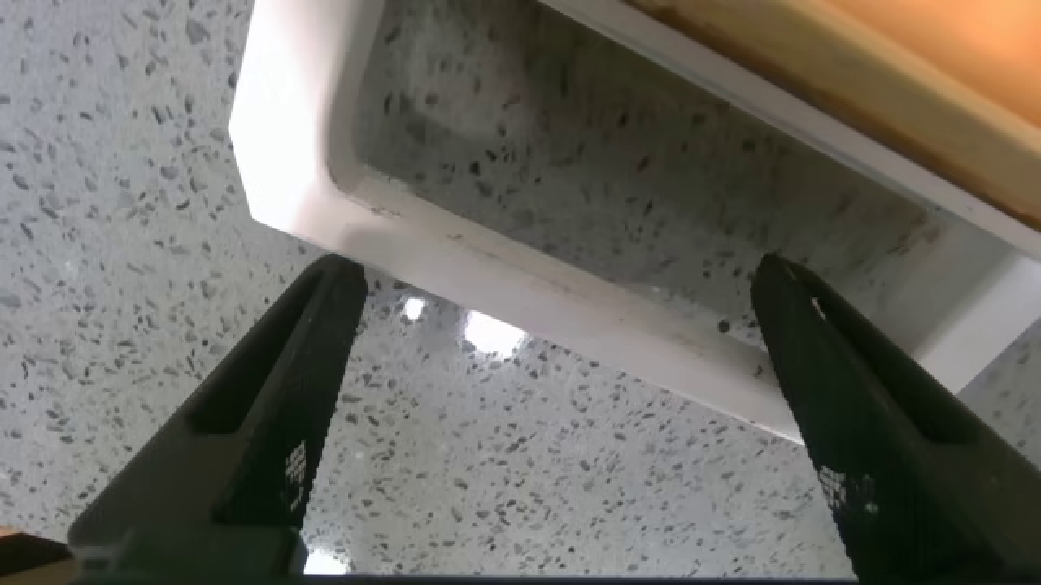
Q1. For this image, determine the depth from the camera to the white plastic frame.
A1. 84 millimeters

